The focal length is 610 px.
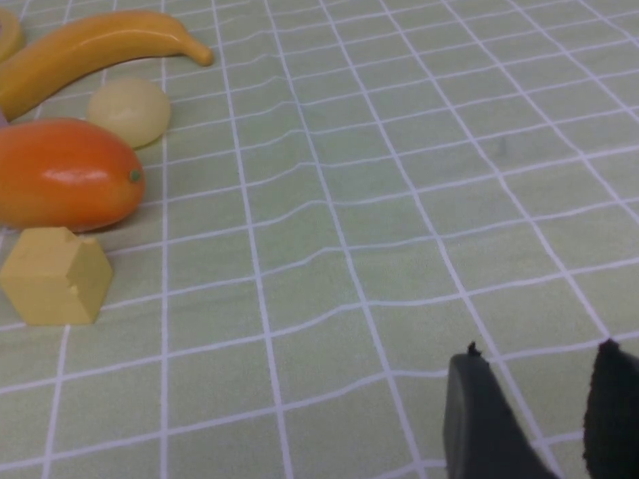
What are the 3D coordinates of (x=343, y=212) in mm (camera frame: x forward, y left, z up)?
(345, -13, 15)

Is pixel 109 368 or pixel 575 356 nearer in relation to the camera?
pixel 575 356

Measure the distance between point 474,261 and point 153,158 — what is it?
225 mm

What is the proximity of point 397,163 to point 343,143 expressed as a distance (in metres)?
0.041

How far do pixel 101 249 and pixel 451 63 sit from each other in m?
0.283

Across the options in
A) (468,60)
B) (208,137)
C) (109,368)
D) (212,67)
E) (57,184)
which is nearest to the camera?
(109,368)

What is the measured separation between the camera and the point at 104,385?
0.903 feet

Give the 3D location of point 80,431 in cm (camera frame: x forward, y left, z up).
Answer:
(25.9, 10.2, -8.2)

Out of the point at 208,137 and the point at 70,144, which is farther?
the point at 208,137

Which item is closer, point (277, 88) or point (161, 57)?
point (277, 88)

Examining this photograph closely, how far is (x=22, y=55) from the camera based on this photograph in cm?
47.4

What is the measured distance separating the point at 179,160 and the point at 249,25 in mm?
196

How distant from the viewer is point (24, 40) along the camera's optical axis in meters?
0.558

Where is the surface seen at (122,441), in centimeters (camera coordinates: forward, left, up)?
(25.3, 8.2, -8.4)

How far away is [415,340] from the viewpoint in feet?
0.898

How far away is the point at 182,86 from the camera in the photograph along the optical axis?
479mm

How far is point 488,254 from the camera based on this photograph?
1.011 ft

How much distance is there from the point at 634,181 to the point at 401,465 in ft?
0.683

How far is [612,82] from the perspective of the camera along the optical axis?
40.9 centimetres

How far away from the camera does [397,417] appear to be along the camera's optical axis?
24.6cm

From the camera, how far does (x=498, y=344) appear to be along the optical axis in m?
0.268

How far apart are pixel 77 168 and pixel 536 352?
24.3cm

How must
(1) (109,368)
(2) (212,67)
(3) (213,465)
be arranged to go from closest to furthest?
(3) (213,465) → (1) (109,368) → (2) (212,67)
